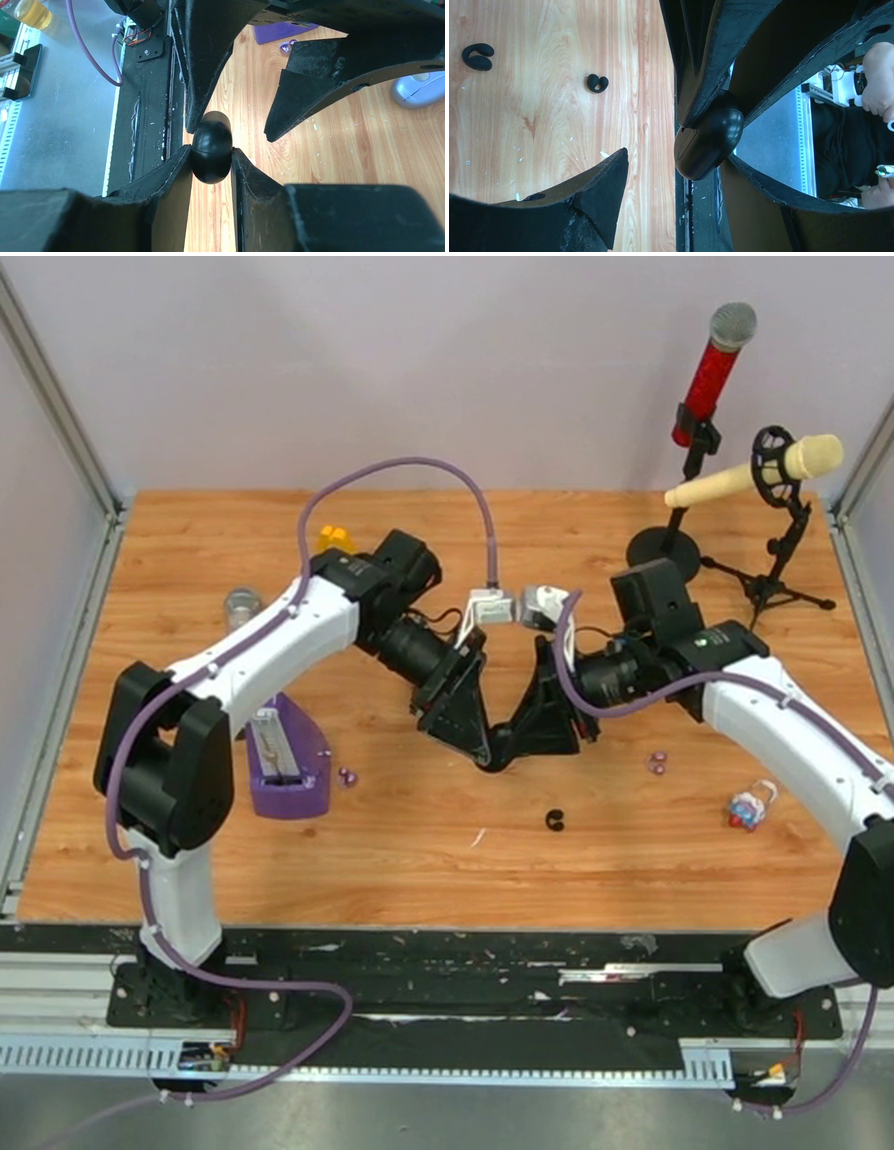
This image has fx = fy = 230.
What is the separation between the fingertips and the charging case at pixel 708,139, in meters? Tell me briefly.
0.041 m away.

